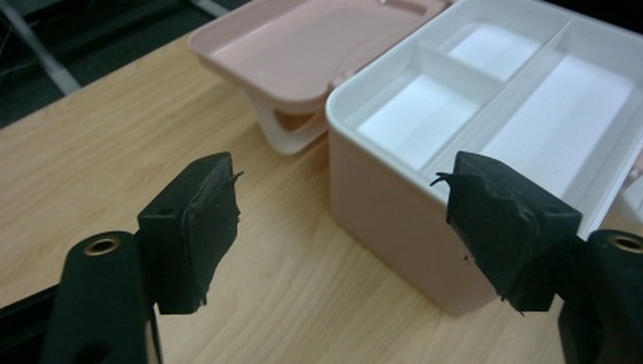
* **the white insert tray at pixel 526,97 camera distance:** 24.7 centimeters
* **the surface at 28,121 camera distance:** 38.4 centimeters
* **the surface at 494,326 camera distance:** 25.6 centimeters
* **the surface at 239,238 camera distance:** 29.9 centimeters
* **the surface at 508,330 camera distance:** 25.4 centimeters
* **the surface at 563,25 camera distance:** 26.4 centimeters
